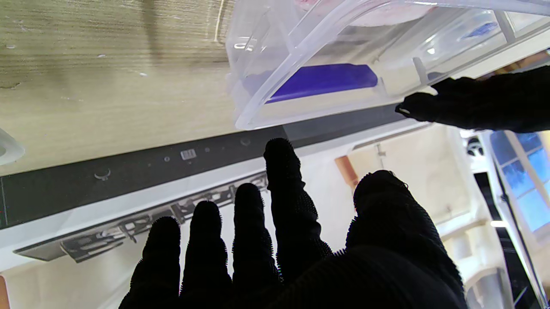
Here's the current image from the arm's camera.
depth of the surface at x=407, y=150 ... 74.7 cm
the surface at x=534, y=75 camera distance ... 19.4 cm
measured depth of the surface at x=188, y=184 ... 43.5 cm
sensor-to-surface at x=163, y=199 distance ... 40.6 cm
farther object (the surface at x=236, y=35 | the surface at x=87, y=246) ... The surface at x=87, y=246
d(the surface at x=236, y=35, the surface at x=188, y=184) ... 33.0 cm
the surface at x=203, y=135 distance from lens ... 44.4 cm
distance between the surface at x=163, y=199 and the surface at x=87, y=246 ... 12.0 cm
